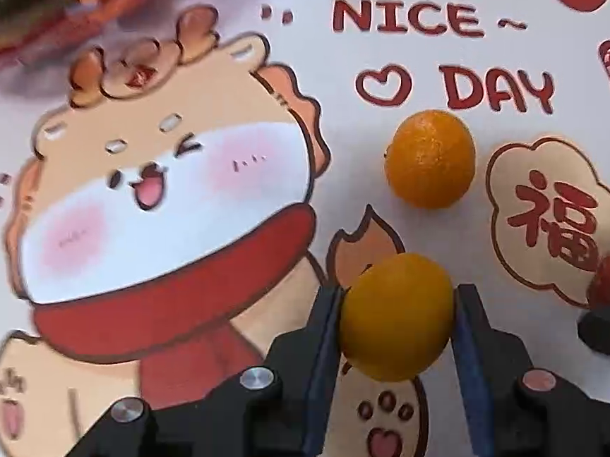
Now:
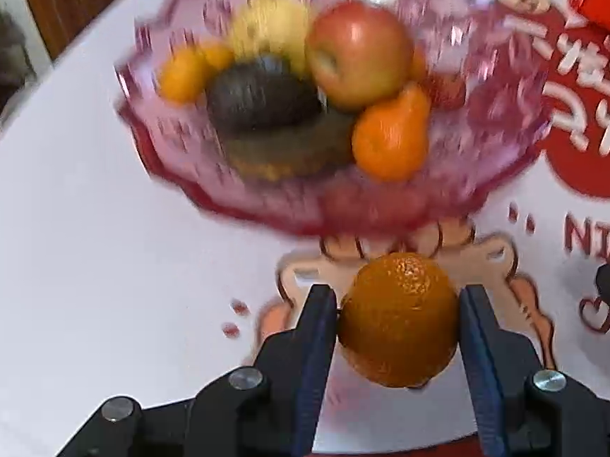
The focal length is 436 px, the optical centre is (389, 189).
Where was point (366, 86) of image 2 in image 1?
out of view
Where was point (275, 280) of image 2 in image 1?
[31, 145]
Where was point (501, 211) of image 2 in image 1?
[251, 14]
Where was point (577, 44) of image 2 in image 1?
out of view
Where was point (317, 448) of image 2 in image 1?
[61, 297]
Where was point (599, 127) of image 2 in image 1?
out of view
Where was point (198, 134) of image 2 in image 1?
out of view
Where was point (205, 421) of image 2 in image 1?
on the gripper
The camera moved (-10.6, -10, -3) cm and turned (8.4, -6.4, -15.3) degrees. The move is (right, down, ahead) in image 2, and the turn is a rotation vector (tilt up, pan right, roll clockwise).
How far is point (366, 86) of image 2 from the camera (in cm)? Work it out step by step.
Match in image 1: out of view, so can't triangulate
Depth: about 24.7 cm
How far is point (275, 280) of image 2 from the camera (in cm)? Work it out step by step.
Match in image 1: (31, 145)
Lens distortion: too large to triangulate
Depth: about 24.1 cm
